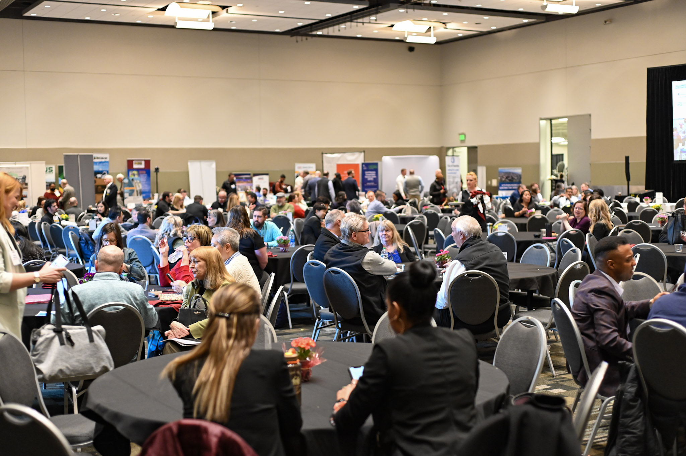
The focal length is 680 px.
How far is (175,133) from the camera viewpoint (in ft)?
65.5

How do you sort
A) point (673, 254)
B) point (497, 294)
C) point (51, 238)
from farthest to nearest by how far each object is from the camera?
point (51, 238) > point (673, 254) > point (497, 294)

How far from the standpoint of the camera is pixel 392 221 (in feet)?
38.3

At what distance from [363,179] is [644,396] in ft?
62.3

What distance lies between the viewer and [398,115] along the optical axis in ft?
76.0

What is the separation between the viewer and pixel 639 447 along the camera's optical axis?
3.04 m

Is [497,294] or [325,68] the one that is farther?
[325,68]

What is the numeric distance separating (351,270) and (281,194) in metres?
6.83

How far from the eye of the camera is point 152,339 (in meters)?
4.44

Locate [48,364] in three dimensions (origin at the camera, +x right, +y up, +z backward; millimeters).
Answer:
(-1299, -601, -3016)

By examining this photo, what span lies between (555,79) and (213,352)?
763 inches

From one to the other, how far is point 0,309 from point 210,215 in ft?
14.7

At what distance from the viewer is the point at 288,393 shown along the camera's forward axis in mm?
2082

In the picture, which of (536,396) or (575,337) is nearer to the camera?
(536,396)

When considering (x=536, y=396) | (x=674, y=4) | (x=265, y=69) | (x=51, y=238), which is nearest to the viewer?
(x=536, y=396)

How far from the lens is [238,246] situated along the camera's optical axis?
5.95 m

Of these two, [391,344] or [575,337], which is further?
[575,337]

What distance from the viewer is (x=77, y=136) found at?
1873 centimetres

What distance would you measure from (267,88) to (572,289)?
18.1m

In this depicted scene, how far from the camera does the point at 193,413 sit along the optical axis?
2.01 meters

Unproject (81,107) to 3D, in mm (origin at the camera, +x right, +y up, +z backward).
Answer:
(-7167, 3306, -18719)

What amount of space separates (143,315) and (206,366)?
83.0 inches

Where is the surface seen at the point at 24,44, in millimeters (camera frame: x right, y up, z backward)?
(-8317, 4791, -17859)
